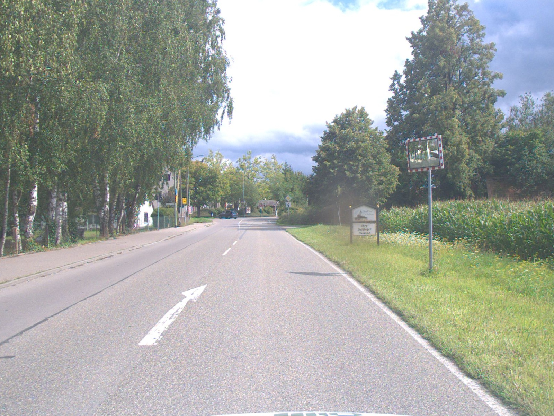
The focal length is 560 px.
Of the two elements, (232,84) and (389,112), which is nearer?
(232,84)

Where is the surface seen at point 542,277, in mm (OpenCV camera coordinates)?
(5994, 1500, 12524)

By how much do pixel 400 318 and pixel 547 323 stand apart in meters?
1.93

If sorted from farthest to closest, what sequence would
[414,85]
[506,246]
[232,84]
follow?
[414,85] → [232,84] → [506,246]

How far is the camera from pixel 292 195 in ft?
240

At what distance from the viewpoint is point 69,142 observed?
57.0ft

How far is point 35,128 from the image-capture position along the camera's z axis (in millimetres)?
16491

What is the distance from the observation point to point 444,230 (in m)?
25.9

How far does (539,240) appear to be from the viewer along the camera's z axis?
17.4m

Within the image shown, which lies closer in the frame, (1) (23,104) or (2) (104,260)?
(1) (23,104)

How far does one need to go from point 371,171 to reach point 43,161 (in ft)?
109

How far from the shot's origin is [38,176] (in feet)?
60.8

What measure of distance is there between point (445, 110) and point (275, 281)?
51.9 metres

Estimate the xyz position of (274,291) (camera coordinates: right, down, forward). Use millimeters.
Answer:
(-40, 1430, 10087)

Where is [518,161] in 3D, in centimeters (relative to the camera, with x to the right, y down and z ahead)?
(2639, -489, 6047)

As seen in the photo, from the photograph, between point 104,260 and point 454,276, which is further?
point 104,260

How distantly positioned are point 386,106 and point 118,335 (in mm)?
57244

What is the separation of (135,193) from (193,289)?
2304 cm

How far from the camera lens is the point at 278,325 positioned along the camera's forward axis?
282 inches

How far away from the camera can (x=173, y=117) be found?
28.9 meters

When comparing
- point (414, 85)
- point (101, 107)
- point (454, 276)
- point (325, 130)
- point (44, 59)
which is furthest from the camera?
point (414, 85)

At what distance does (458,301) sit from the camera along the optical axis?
869cm

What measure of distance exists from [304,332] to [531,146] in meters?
57.3
